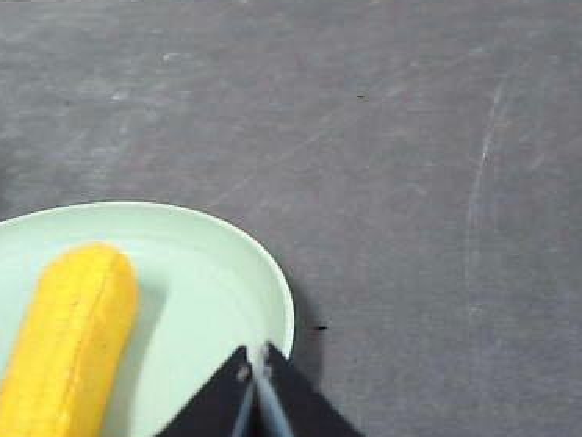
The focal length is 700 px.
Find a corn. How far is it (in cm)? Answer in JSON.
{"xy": [44, 420], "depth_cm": 23.6}
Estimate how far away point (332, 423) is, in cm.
9.8
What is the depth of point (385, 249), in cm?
35.7
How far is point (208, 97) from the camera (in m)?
0.54
